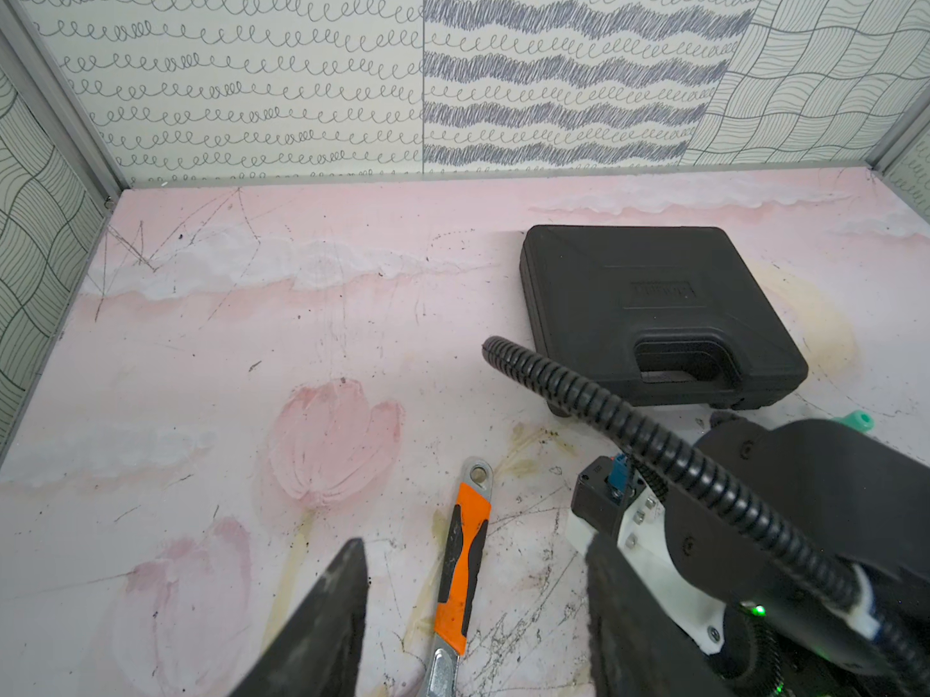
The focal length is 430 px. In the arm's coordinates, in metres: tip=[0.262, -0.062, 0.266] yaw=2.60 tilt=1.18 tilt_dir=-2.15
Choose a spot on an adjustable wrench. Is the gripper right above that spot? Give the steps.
Adjustable wrench: at (460, 602)
Spot straight below the gripper: (444, 659)
Offset right in the picture ≈ 0.008 m
Offset up in the picture ≈ 0.029 m
Picture right, in the arm's axes = (cos(yaw), sin(yaw)) = (cos(2.60), sin(2.60)) = (-0.857, 0.516)
Picture up, in the arm's axes = (-sin(yaw), cos(yaw)) = (-0.516, -0.857)
Move = offset right × picture right + offset up × picture up = 0.008 × (-0.857, 0.516) + 0.029 × (-0.516, -0.857) = (-0.022, -0.021) m
Goal = tip + move = (0.262, -0.062) + (-0.022, -0.021) = (0.240, -0.083) m
Length of the move = √((-0.022)² + (-0.021)²) = 0.030 m
Lined up (within 0.02 m)? 0.030 ≥ 0.02, so no
